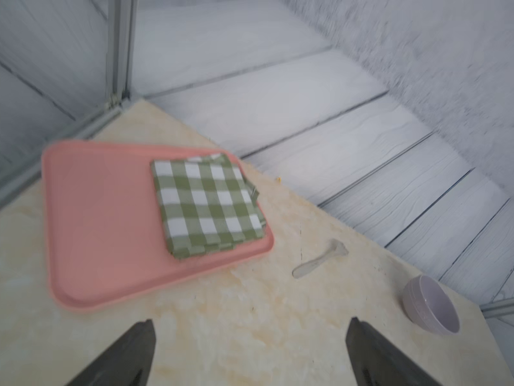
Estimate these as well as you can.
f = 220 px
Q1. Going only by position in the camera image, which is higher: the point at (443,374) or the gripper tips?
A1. the gripper tips

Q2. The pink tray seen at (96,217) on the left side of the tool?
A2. yes

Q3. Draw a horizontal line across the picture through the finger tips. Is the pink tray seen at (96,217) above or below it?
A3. above

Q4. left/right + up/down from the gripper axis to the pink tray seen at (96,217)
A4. left by 19.2 cm, down by 5.2 cm

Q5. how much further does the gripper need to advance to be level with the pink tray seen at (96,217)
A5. 17.9 cm

